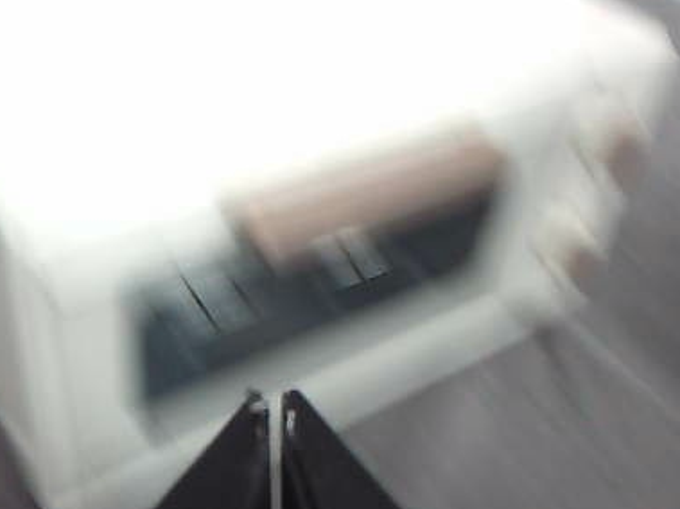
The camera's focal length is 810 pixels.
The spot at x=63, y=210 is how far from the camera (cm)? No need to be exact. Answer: 28 centimetres
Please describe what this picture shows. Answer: A blurred view from above the tips of a dark gripper shows a white, box-shaped object, resembling a toy oven, with a dark front panel, a light brown handle and round knobs, on a grey surface.
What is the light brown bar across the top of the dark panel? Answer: A handle.
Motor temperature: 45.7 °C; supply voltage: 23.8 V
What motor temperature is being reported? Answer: 45.7 °C.
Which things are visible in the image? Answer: A white oven-like box with a brown handle and knobs, a grey surface and a dark gripper are visible.
